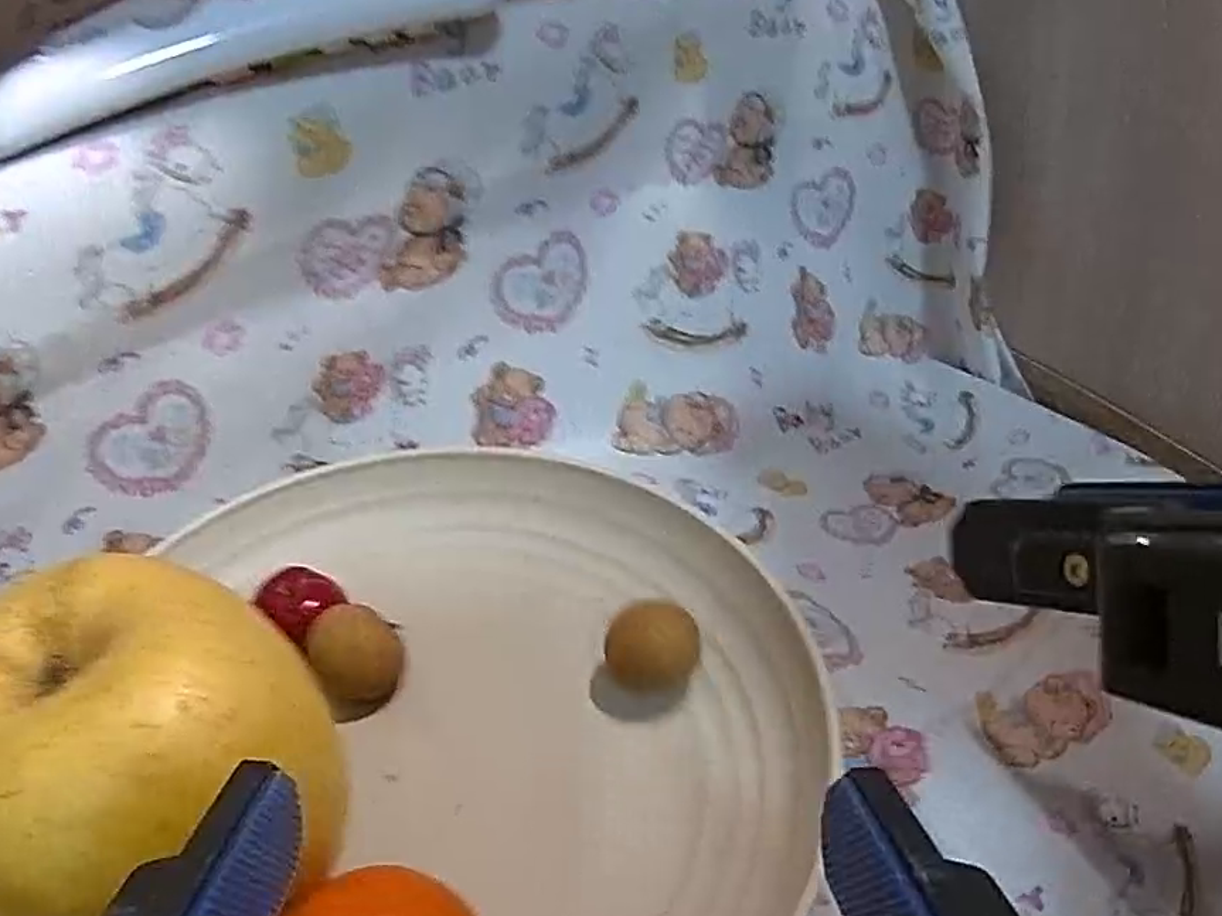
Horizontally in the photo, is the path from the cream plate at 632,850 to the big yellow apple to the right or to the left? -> Left
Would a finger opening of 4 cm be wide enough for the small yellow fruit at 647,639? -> Yes
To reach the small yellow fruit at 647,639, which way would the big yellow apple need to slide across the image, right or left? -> Right
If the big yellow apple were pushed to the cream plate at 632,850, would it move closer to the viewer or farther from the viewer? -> Farther
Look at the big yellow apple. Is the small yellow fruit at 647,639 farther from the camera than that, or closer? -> Farther
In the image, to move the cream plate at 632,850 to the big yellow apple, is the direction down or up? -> Up
